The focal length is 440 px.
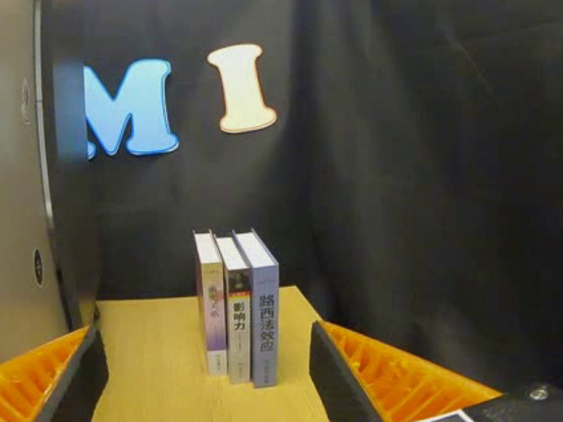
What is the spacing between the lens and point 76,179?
564 mm

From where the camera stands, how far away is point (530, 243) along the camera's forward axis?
674mm

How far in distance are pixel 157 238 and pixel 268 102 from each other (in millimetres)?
529

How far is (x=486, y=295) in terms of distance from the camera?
2.518 feet

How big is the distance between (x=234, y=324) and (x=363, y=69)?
0.838m

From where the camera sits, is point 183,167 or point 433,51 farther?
point 183,167

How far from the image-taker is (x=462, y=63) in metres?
0.768

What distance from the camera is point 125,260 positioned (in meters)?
1.090

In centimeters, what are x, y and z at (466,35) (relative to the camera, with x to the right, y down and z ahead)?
(39.5, -37.7, 73.6)

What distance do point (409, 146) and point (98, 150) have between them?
2.601 ft

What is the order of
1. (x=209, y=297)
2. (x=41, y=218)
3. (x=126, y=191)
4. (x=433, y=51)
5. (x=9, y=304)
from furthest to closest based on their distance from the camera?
(x=126, y=191) → (x=433, y=51) → (x=209, y=297) → (x=41, y=218) → (x=9, y=304)

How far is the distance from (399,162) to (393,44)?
332 mm

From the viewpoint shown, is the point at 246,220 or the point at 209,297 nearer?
the point at 209,297

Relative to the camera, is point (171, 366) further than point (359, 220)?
No

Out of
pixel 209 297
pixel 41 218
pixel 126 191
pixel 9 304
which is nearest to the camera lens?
pixel 9 304

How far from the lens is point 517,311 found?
0.699 metres

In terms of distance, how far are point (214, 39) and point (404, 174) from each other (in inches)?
26.83

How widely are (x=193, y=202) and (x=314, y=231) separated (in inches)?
13.95

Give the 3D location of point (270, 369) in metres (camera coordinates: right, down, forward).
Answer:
(-0.007, 0.270, 0.597)

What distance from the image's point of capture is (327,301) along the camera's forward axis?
4.016 ft

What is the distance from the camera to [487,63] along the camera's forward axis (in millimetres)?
706

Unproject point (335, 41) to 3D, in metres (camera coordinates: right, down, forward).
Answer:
(0.171, -0.539, 1.123)

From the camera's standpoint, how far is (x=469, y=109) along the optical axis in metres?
0.777
